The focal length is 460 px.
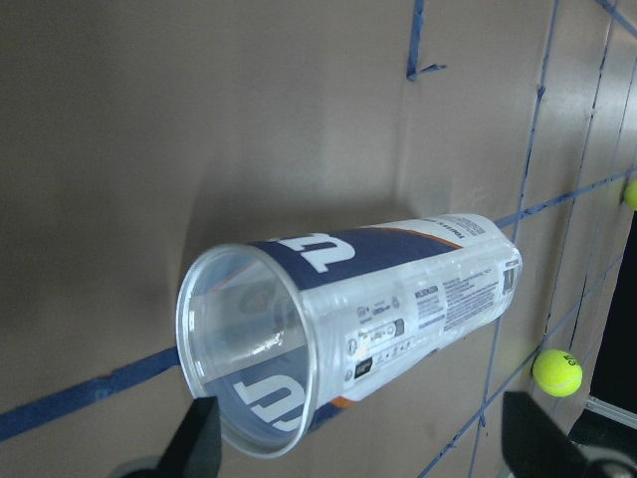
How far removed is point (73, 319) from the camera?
6.16 inches

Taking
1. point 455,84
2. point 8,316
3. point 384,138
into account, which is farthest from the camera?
point 455,84

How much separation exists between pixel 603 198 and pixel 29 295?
906mm

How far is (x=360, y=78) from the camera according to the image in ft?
0.788

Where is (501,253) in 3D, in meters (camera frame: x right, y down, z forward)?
(0.102, 0.009, 0.264)

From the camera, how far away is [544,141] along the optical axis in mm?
494

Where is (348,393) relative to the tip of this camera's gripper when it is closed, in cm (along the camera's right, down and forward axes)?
(-0.3, -0.4, 0.2)

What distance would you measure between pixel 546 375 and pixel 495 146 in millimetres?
436

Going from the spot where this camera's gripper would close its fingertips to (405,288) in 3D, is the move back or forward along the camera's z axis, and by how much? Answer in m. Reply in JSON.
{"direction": "forward", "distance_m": 0.027}

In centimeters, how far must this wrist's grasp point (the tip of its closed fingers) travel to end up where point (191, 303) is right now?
7.5

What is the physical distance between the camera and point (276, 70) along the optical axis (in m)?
0.197

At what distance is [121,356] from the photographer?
0.570 feet

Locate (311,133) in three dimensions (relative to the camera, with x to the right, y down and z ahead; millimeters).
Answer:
(-6, -50, 222)

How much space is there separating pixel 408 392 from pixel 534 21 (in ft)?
1.100

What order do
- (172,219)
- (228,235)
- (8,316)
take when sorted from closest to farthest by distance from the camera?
1. (8,316)
2. (172,219)
3. (228,235)

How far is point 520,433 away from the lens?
131mm

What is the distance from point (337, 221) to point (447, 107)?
0.128 metres

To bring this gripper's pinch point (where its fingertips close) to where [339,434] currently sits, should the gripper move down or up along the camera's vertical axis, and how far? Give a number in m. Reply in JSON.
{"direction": "down", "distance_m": 0.074}

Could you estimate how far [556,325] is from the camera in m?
0.772

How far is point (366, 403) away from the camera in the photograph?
329 mm

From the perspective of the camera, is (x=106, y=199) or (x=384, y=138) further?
(x=384, y=138)

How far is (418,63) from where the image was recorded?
0.277 m

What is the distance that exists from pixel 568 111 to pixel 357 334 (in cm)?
49.7

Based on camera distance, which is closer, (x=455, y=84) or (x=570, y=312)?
(x=455, y=84)

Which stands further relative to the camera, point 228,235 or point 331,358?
point 228,235

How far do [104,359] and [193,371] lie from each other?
0.034m

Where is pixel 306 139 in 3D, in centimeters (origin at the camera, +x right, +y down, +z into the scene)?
(-0.8, -4.7, 22.1)
